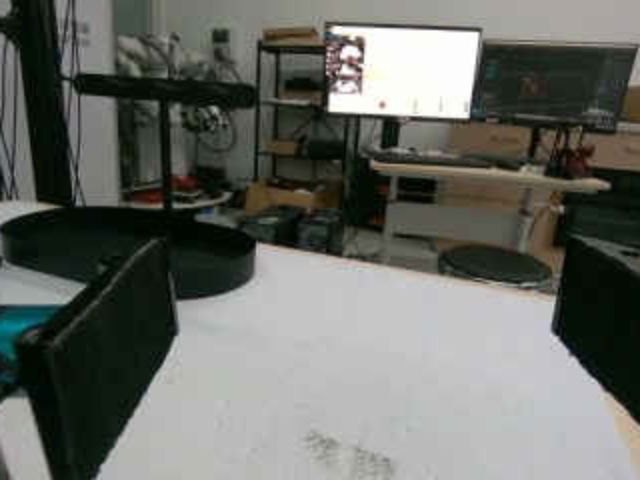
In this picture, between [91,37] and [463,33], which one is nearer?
[463,33]

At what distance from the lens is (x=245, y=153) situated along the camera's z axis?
3467 millimetres

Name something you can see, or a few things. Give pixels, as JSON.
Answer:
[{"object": "tray stand", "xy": [129, 249]}]

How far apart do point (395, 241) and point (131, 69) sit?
82.11 inches

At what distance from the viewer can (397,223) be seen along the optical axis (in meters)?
1.984

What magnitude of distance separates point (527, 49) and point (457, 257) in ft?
3.117

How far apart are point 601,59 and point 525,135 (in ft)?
2.509

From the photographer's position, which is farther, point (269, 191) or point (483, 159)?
point (269, 191)

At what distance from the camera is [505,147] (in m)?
2.366

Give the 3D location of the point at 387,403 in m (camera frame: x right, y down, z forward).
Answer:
(0.042, 0.102, 0.272)

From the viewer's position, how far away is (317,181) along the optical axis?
3324 mm

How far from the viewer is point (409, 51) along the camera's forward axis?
66.77 inches

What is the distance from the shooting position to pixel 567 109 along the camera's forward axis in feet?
5.421

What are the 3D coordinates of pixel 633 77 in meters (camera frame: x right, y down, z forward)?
(1.813, -0.945, 2.506)

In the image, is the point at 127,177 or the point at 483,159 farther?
the point at 127,177

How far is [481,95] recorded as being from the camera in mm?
1771

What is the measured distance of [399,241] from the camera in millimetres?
2879

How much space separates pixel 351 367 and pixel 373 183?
2.702m
